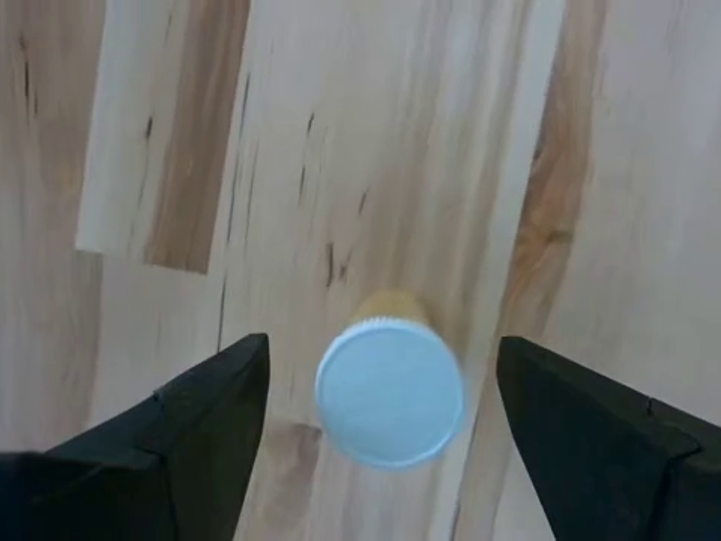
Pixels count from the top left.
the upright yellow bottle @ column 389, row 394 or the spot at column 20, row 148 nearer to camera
upright yellow bottle @ column 389, row 394

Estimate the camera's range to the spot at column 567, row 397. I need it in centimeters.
8.1

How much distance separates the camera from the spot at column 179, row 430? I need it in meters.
0.062

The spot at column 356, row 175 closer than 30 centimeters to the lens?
Yep.

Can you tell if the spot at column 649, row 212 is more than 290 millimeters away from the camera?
Nope.

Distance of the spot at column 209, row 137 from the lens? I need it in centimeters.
14.1

